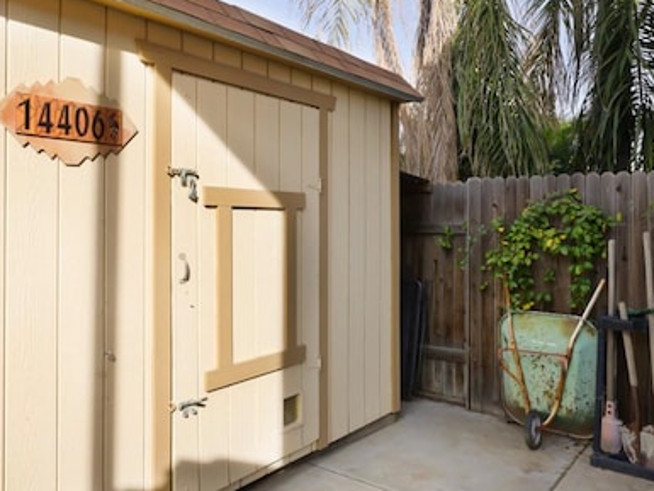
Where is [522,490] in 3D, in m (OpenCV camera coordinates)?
(1.00, 1.26, 2.99)

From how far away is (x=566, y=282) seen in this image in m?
3.80

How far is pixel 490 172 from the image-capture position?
5.71m

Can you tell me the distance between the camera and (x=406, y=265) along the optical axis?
4.52 metres

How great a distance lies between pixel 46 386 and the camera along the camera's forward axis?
6.09 ft

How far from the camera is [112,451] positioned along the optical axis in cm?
208

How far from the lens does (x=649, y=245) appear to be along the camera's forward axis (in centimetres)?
342

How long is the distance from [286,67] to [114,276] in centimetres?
152

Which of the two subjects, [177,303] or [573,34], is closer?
[177,303]

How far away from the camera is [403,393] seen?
14.6ft

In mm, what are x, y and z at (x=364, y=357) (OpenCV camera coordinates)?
(230, 723, 3594)

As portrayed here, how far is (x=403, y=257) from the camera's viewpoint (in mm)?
4524

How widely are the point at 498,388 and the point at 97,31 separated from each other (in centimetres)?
351

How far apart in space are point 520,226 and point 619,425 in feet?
4.29

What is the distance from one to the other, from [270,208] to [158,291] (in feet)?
2.65

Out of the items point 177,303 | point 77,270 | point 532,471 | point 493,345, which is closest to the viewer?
point 77,270

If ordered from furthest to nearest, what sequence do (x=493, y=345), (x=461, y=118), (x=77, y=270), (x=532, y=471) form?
1. (x=461, y=118)
2. (x=493, y=345)
3. (x=532, y=471)
4. (x=77, y=270)

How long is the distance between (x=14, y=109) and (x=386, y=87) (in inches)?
94.9

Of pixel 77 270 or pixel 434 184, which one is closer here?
pixel 77 270

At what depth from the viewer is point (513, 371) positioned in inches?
147

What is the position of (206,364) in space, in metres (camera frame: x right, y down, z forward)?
(-0.56, 0.54, 2.46)

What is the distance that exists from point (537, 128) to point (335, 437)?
3800 mm

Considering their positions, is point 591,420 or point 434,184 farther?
point 434,184
